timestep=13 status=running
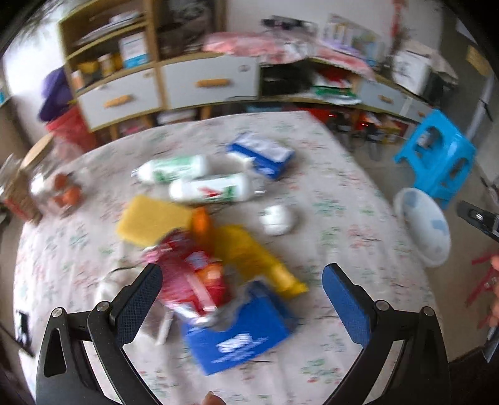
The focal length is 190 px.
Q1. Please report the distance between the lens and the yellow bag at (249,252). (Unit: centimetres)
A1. 19.4

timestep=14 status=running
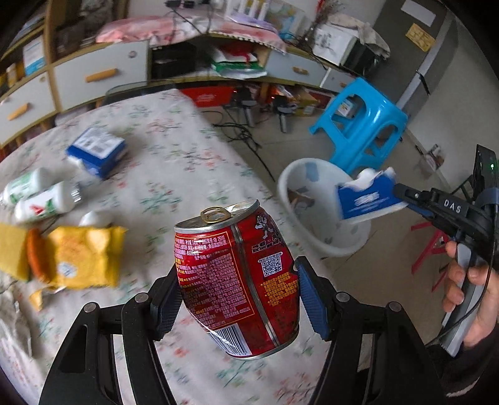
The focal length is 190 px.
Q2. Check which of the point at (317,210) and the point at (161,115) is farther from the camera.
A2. point at (317,210)

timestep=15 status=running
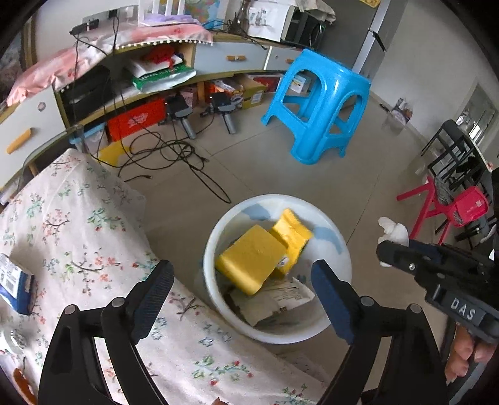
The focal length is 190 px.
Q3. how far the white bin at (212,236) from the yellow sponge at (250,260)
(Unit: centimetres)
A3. 5.4

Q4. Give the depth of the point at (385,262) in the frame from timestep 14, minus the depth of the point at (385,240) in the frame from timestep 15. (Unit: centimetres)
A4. 54.1

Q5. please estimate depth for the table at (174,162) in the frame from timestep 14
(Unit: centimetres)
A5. 23.5

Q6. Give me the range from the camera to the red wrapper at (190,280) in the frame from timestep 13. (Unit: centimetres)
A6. 13.5

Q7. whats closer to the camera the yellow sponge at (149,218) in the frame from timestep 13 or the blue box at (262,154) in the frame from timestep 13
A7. yellow sponge

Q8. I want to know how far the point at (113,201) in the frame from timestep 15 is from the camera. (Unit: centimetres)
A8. 20.2

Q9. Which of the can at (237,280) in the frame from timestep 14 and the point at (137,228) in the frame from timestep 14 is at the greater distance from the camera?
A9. point at (137,228) in the frame from timestep 14

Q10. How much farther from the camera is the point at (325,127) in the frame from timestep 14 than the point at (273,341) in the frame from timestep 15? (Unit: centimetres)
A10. 73.8

